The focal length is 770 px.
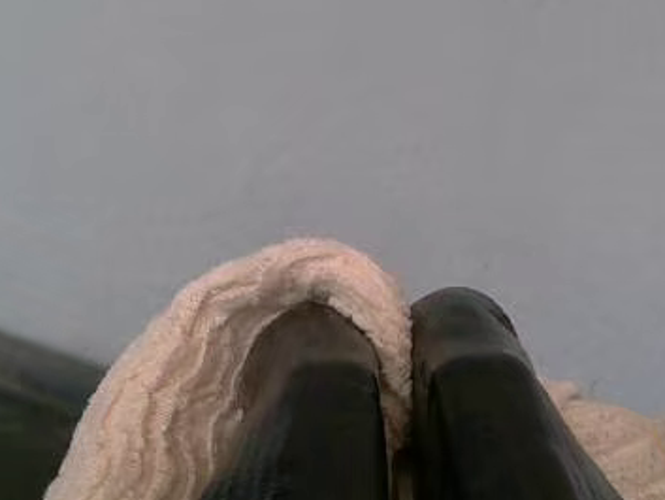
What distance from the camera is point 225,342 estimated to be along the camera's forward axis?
0.089 metres

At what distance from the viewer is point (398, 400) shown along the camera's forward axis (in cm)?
7.9

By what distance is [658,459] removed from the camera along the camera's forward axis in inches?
3.73

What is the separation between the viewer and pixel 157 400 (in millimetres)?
85

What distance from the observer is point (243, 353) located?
0.089m

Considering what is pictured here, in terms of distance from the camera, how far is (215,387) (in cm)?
8.6

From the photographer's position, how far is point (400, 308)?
87mm

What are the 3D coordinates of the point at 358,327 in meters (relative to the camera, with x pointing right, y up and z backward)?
(0.003, -0.008, -0.083)

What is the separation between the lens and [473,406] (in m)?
0.067

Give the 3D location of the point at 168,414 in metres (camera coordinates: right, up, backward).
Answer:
(-0.018, -0.018, -0.084)

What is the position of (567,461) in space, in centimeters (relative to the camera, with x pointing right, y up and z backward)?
(1.9, -1.7, -6.2)

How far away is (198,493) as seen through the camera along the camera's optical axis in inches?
3.08

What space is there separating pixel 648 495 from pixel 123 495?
0.062 meters

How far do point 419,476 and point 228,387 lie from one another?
0.025m
